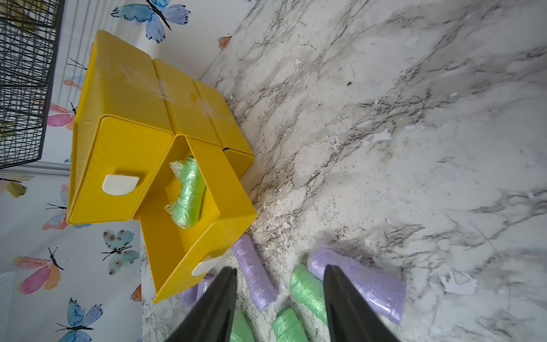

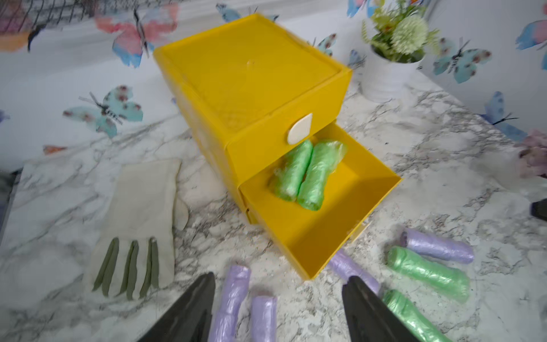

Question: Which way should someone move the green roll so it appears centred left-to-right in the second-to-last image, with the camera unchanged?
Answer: right

